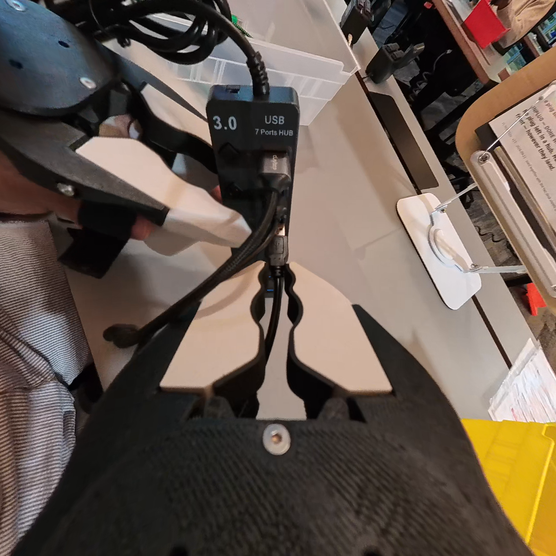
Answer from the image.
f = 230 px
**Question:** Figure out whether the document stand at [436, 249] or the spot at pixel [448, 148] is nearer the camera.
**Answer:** The document stand at [436, 249] is closest.

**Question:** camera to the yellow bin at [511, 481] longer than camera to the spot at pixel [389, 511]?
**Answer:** yes

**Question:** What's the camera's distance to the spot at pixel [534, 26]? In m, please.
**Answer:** That's 1.514 m.

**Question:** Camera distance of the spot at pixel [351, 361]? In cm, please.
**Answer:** The camera is 7.2 cm from the spot at pixel [351, 361].

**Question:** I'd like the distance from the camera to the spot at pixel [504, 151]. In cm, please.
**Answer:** Its depth is about 29.9 cm.

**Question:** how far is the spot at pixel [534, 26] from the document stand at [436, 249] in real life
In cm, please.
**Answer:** I'd say 234.8 cm.

